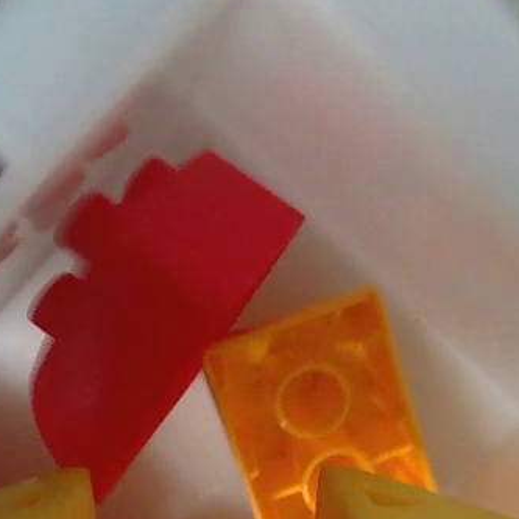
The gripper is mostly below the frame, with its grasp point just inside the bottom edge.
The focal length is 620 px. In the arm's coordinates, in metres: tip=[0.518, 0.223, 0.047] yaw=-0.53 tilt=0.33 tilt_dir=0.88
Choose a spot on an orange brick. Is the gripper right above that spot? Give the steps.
Orange brick: pixel (328, 384)
Going straight down, the gripper lands at: (196, 419)
Gap right in the image ≈ 0.022 m
Gap up in the image ≈ 0.013 m
Image right, in the arm's axes = (cos(yaw), sin(yaw)) = (cos(-0.53), sin(-0.53)) = (0.863, -0.506)
Image up, in the arm's axes = (-sin(yaw), cos(yaw)) = (0.506, 0.863)
Move = gap right · image right + gap up · image up = 0.022 · (0.863, -0.506) + 0.013 · (0.506, 0.863) = (0.026, 0.000) m
New position = tip + move = (0.518, 0.223) + (0.026, 0.000) = (0.544, 0.223) m
Distance to move = √(0.026² + 0.000²) = 0.026 m
Lined up (within 0.02 m)? 0.026 ≥ 0.02, so no
